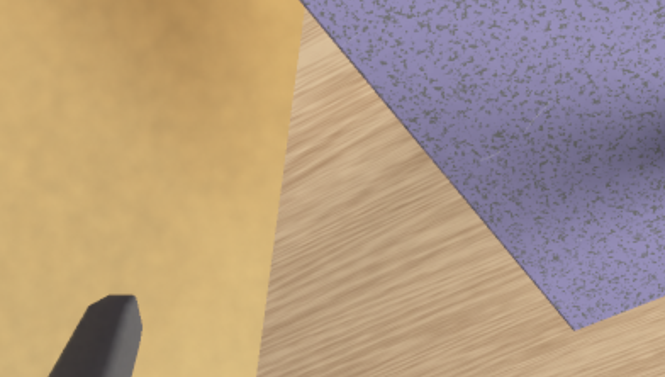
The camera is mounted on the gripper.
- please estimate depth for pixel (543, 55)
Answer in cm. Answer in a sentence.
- The camera is separated from pixel (543, 55) by 39.7 centimetres.
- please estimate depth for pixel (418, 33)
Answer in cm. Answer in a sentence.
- The camera is separated from pixel (418, 33) by 39.3 centimetres.
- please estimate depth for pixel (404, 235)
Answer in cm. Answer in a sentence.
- The camera is separated from pixel (404, 235) by 171.8 centimetres.
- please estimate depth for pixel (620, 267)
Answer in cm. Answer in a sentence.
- The camera is separated from pixel (620, 267) by 48.3 centimetres.
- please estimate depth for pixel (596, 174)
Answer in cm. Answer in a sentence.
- The camera is separated from pixel (596, 174) by 44.1 centimetres.
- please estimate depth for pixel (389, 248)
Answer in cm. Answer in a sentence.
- The camera is separated from pixel (389, 248) by 174.3 centimetres.
